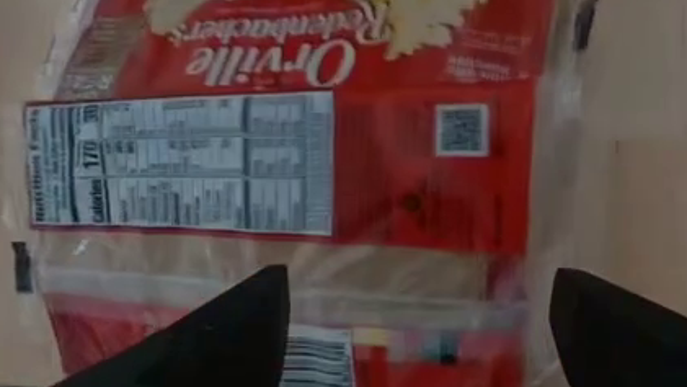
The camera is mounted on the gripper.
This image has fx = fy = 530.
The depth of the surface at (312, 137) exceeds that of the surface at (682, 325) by 76 millimeters.
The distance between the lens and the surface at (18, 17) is 244 millimeters.
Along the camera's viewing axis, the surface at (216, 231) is 158 millimeters out.
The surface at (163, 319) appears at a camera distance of 168 millimeters.
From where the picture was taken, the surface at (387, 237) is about 142 millimeters away.
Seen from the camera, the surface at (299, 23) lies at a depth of 167 millimeters.
